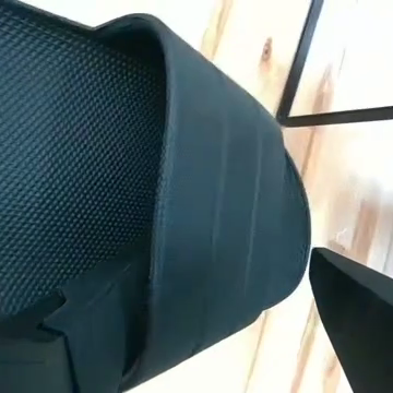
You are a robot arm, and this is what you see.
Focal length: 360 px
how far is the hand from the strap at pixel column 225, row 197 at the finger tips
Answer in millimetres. That's about 21 mm.
